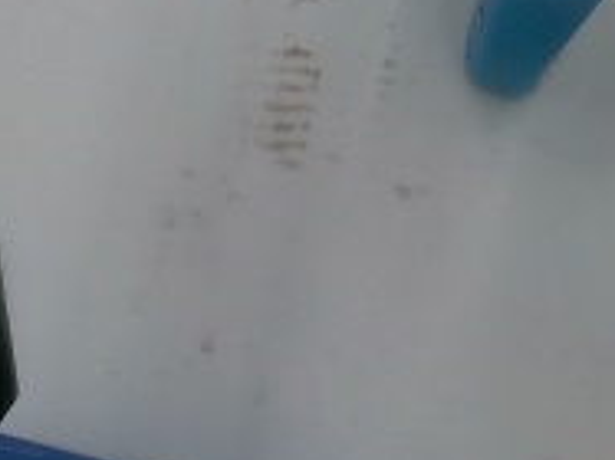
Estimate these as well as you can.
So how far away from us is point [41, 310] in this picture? Around 0.423 m.
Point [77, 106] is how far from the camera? Around 0.433 m.
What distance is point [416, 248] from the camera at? Around 0.408 m.
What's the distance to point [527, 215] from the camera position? Around 0.405 m.
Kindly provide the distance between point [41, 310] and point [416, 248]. Around 0.226 m.
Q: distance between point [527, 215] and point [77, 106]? Around 0.274 m.
